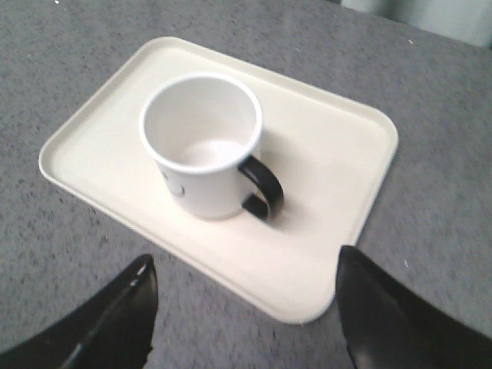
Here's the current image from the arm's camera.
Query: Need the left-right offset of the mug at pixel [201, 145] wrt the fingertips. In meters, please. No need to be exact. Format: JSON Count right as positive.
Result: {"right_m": -0.05}
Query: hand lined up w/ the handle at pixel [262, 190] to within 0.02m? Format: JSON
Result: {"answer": false}
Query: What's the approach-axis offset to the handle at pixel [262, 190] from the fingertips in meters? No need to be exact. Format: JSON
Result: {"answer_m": 0.16}
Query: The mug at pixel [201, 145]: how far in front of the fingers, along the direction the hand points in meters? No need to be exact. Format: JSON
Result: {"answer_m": 0.27}
